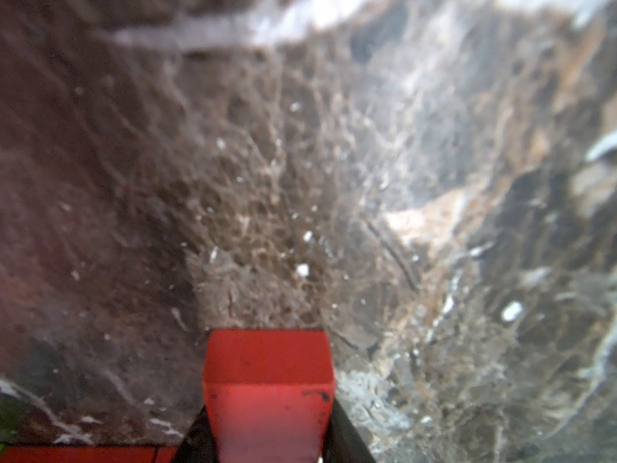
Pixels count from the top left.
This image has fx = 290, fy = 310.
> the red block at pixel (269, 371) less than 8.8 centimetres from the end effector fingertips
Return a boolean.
True
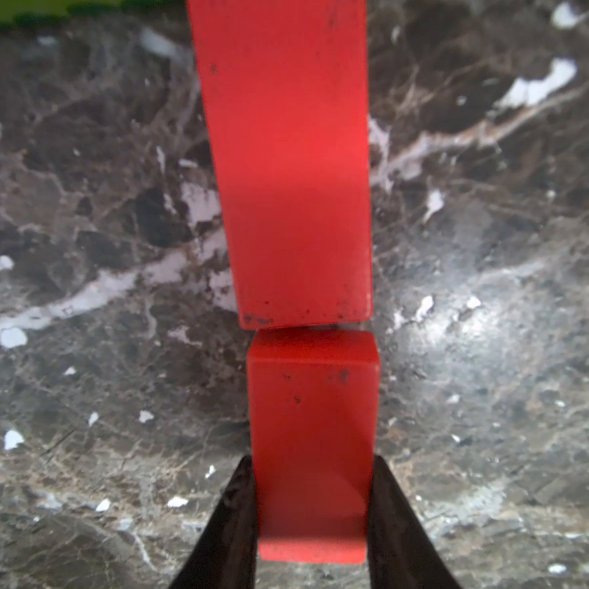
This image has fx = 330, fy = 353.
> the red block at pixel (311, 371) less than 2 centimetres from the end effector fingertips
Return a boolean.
False
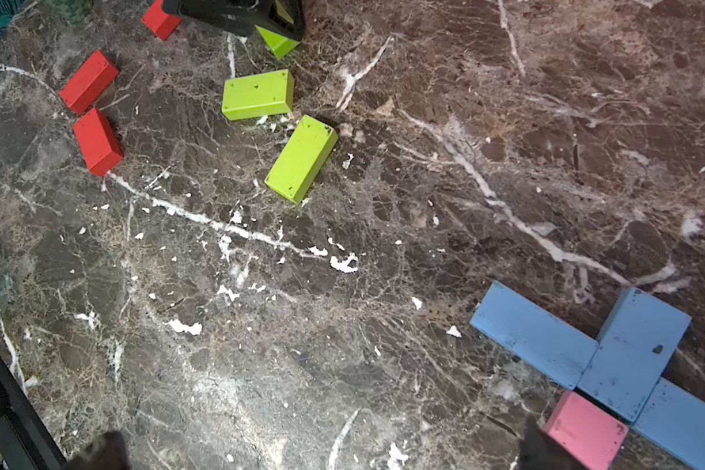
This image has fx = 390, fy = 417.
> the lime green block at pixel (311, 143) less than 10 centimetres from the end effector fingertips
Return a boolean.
False
